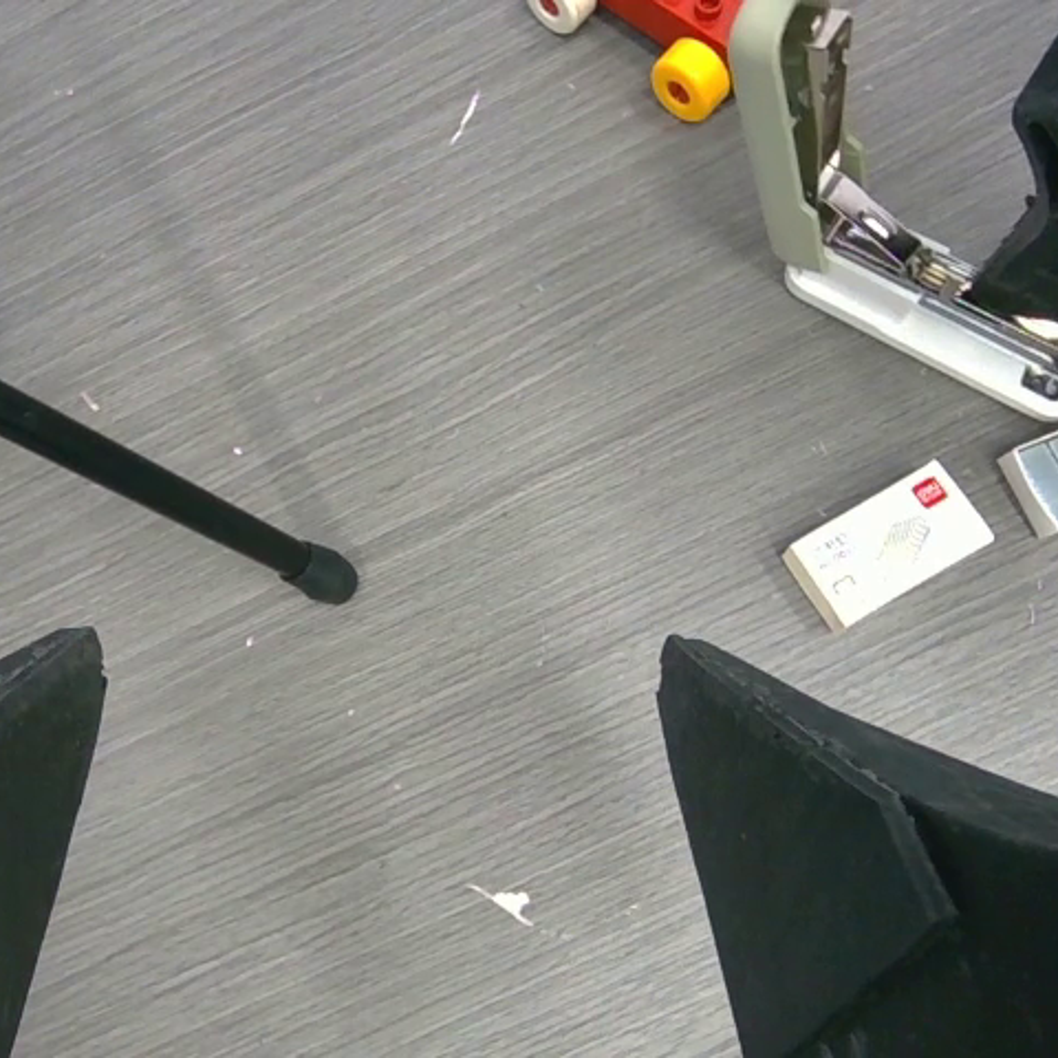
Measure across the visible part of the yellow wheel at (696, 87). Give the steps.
Actual span ≈ 2.8 cm
Edges: (662, 53), (717, 108)
Apparent span = √((717 − 662)² + (108 − 53)²) = 78 px
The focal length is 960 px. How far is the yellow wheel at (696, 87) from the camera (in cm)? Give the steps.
Distance from the camera = focal length × actual span ÷ apparent span = 960 × 2.8 ÷ 78 = 34.5 cm
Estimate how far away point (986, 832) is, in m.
0.07
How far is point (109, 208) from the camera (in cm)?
39.7
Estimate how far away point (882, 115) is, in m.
0.34
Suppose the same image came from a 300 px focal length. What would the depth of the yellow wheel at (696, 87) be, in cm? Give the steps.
Distance from the camera = focal length × actual span ÷ apparent span = 300 × 2.8 ÷ 78 = 10.8 cm
